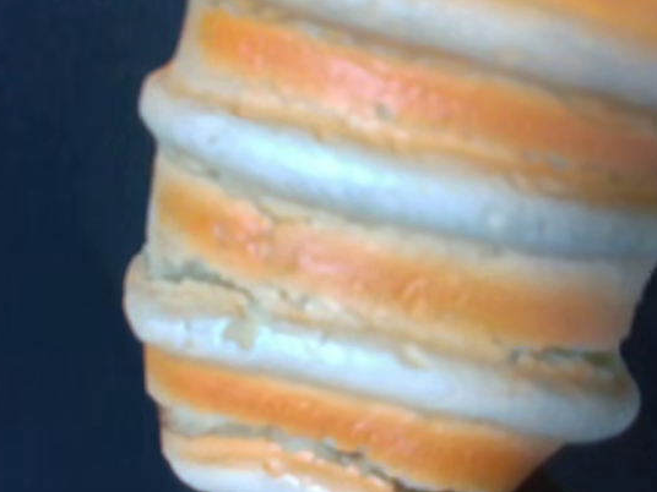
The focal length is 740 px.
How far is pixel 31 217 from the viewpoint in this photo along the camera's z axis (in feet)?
0.423

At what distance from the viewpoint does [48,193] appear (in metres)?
0.128

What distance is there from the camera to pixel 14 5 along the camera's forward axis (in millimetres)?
117

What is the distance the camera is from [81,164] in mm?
126

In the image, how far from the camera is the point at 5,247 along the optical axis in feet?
0.430

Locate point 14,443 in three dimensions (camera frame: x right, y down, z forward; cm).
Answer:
(-6.0, 3.8, 14.5)

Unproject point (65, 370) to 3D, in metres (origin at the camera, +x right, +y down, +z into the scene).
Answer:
(-0.049, 0.023, 0.140)

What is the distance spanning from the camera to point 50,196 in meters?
0.128

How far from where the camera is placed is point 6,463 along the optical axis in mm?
147

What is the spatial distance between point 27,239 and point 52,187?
0.011 m

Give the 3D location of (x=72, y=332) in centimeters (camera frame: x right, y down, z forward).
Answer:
(-4.6, 1.6, 13.7)

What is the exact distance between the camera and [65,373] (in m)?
0.140

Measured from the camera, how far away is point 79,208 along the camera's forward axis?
0.422 feet
